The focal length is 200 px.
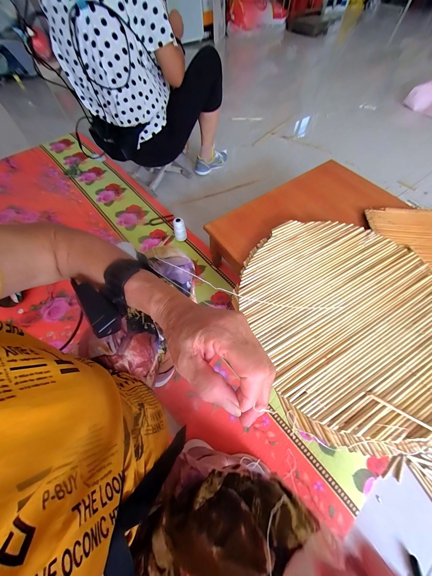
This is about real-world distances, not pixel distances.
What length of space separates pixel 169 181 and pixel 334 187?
772 millimetres

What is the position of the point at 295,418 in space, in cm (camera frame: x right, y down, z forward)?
(17.7, 29.0, 44.1)

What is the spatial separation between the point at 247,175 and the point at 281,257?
30.94 inches

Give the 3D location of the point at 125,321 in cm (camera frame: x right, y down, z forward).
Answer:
(-16.2, 6.0, 35.4)

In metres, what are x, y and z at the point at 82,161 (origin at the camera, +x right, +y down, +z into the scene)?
(-0.683, -0.645, 1.014)

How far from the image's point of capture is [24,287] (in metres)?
0.253

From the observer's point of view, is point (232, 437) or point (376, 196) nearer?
point (232, 437)

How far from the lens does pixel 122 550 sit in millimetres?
246

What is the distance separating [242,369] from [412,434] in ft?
1.633

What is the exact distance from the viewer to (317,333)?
498 mm

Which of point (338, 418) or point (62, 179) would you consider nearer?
point (338, 418)

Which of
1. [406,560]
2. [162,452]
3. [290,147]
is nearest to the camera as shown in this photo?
[162,452]

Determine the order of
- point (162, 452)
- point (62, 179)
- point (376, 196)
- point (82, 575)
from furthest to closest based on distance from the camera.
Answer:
point (62, 179) → point (376, 196) → point (162, 452) → point (82, 575)

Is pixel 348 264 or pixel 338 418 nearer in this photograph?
pixel 338 418

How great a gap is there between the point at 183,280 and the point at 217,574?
355 mm

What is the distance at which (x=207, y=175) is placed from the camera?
1115 mm

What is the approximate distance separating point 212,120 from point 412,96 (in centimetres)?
172.1

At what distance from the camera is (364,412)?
416 mm

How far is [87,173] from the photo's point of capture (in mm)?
1024

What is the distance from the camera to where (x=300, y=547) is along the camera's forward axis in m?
0.197

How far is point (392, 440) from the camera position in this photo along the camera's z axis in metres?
0.397

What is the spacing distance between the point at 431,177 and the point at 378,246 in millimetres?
1022

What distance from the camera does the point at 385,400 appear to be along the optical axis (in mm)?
421
